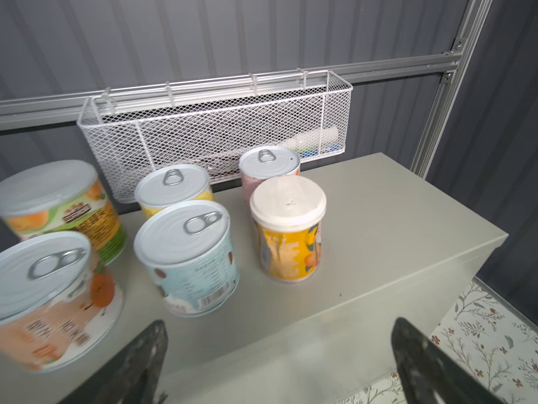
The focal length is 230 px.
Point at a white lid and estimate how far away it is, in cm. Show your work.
Pixel: (287, 199)
Opposite edges: (250, 204), (325, 204)
Size in the image = 325 - 250 = 75 px
Actual size ~ 6.3 cm
Depth = focal length * actual size / size in the image = 230 * 6.3 / 75 = 19.3 cm
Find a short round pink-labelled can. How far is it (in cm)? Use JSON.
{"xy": [39, 302], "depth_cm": 14.3}
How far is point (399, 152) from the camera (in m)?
0.683
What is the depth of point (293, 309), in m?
0.197
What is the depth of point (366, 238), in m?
0.254
